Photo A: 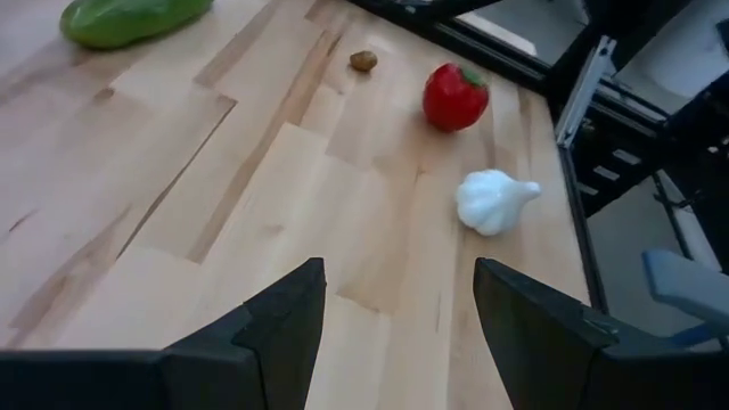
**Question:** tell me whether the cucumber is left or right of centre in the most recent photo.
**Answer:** left

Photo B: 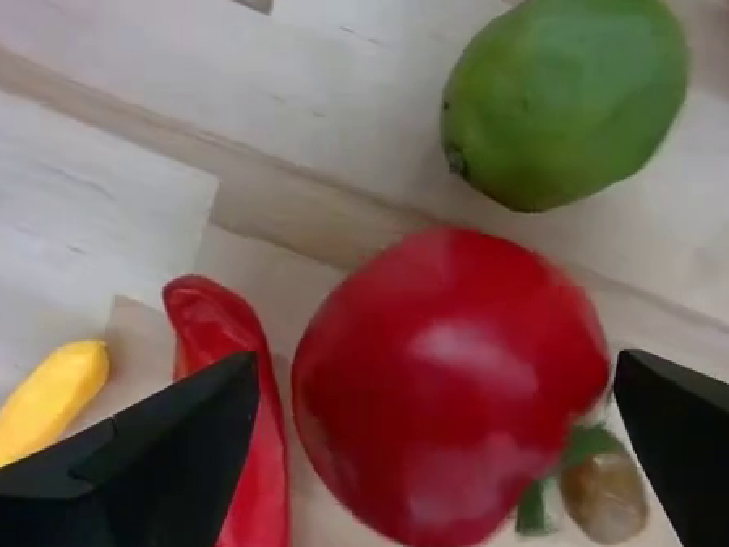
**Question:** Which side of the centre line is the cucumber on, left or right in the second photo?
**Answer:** right

